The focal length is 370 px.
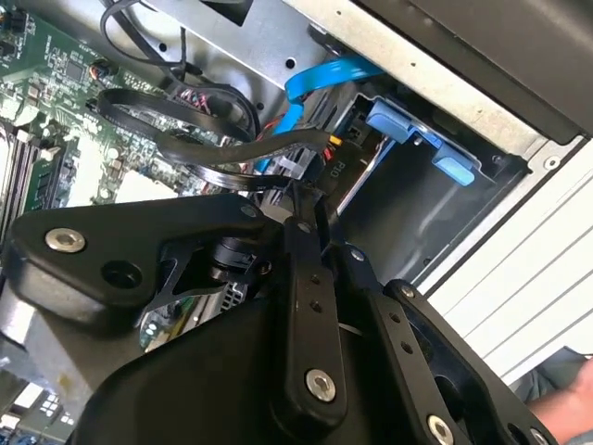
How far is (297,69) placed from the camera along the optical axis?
18.5 cm

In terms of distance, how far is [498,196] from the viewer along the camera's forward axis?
0.14m

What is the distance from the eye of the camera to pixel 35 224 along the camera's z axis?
7.3cm

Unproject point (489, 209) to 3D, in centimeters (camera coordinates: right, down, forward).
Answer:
(7.6, -0.4, 14.3)

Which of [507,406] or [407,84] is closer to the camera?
[507,406]

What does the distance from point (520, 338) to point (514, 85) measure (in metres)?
0.36

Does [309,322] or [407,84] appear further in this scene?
[407,84]

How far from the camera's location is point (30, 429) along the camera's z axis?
328 millimetres

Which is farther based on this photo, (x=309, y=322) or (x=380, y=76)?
(x=380, y=76)

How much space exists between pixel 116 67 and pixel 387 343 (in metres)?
0.28

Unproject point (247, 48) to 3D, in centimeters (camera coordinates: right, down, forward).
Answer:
(-2.3, -8.5, 18.1)

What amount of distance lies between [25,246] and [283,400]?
2.18 inches

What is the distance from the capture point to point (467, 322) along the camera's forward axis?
379 mm

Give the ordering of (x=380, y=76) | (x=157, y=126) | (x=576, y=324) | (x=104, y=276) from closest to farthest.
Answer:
(x=104, y=276), (x=380, y=76), (x=157, y=126), (x=576, y=324)

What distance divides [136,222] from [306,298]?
4.4 cm

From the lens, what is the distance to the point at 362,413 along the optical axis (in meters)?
0.07

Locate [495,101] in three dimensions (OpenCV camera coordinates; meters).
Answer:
(0.066, -0.039, 0.120)

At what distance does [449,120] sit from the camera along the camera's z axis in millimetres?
132

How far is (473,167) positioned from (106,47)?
0.27m

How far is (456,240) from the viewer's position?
0.504 ft

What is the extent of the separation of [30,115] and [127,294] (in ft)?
0.99

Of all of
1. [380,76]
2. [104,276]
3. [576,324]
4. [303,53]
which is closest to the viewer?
[104,276]

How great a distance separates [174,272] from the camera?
0.316 feet
